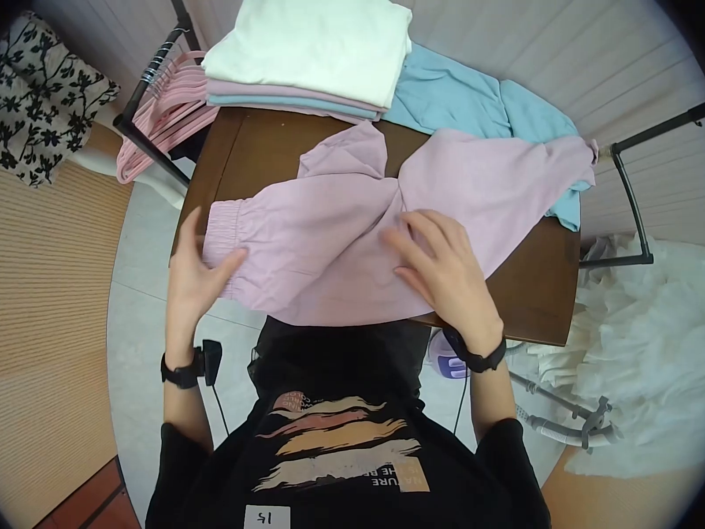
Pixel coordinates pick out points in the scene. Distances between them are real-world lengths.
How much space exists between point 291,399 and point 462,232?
1.041 ft

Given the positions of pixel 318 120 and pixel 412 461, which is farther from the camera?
pixel 318 120

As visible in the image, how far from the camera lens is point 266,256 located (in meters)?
0.357

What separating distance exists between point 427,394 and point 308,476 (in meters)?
1.062

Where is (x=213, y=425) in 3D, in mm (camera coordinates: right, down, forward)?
(-225, 260, 339)

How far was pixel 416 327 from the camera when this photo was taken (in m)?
0.581

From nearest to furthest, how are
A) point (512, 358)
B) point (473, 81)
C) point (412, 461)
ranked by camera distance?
1. point (412, 461)
2. point (473, 81)
3. point (512, 358)

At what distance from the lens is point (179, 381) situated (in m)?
0.274

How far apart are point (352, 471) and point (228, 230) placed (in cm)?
32.9

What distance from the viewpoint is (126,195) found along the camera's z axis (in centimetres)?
101.2

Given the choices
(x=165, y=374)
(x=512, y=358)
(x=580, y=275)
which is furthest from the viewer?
(x=512, y=358)

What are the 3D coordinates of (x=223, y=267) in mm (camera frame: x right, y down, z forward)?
(-163, 3, 316)

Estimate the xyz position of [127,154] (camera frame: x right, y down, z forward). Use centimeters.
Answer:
(-49.4, -25.3, 40.5)

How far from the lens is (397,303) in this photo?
38.5 cm

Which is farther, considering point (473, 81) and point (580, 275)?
point (580, 275)

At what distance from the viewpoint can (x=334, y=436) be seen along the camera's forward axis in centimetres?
25.5

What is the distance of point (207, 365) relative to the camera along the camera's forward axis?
12.39 inches

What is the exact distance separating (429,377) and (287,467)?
1045mm

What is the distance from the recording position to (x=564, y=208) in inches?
16.30

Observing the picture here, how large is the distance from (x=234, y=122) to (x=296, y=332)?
416mm

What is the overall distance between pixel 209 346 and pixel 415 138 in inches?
17.98

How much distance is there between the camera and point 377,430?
28.2 centimetres

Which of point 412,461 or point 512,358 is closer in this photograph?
point 412,461
